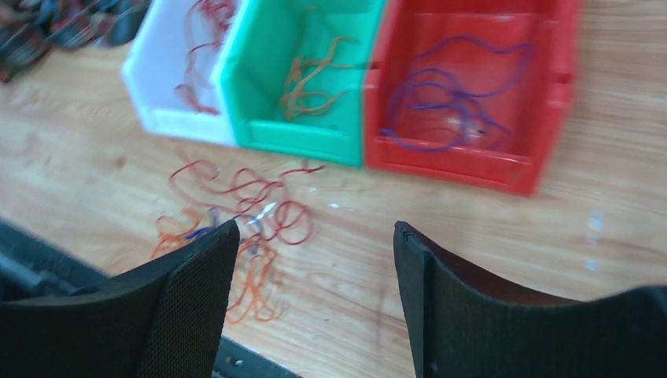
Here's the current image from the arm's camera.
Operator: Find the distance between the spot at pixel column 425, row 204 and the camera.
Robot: The spot at pixel column 425, row 204 lies at roughly 271 mm from the camera.
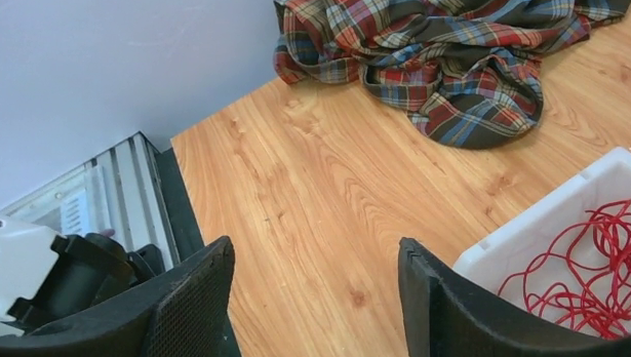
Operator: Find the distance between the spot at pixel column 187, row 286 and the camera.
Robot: The spot at pixel column 187, row 286 lies at roughly 100 mm from the camera.
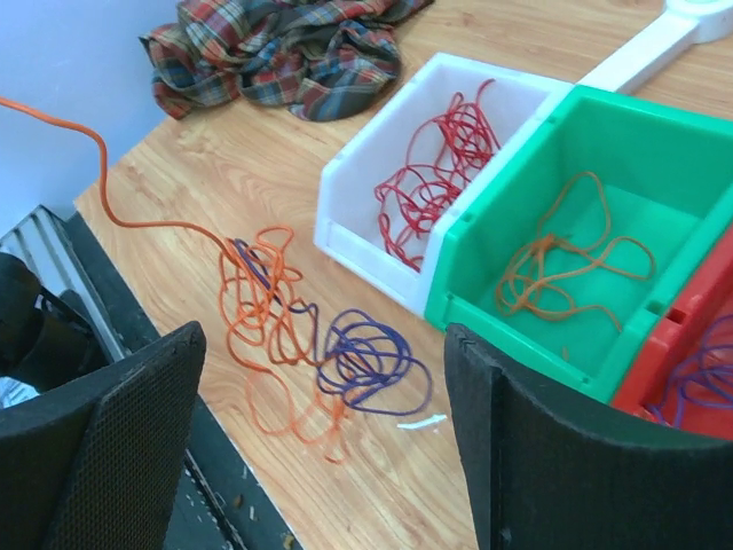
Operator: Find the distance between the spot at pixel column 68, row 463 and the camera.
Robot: The spot at pixel column 68, row 463 lies at roughly 73 mm from the camera.
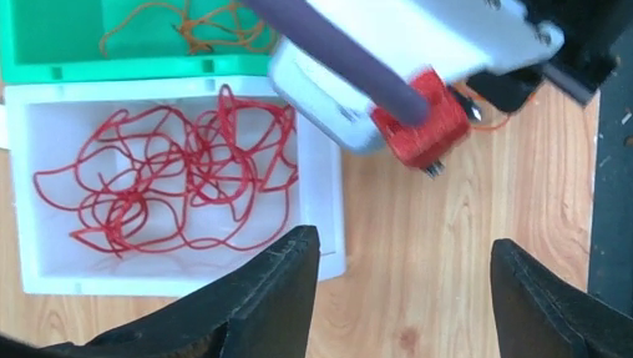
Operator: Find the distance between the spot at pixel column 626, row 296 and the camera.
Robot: The spot at pixel column 626, row 296 lies at roughly 334 mm from the camera.
